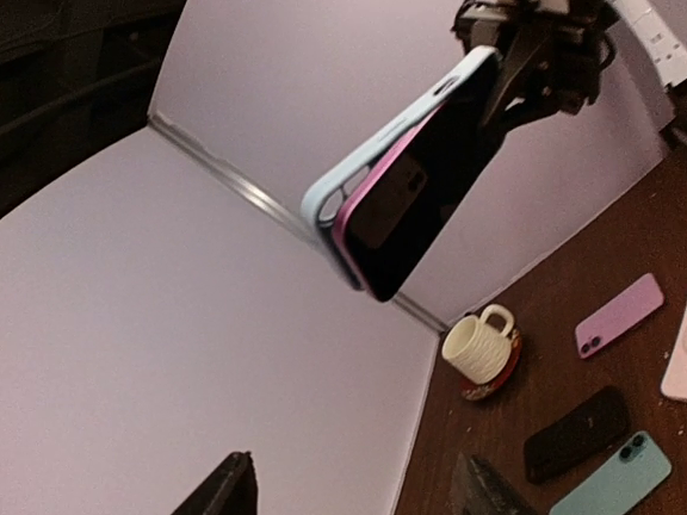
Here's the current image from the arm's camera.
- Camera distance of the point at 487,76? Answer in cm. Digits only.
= 19.7
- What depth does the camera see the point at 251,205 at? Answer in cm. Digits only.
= 98.4
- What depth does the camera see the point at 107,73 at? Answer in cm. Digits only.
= 244.1
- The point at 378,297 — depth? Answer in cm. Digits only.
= 20.2
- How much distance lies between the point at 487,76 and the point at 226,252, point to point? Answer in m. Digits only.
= 0.749
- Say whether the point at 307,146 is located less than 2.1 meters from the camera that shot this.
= Yes.
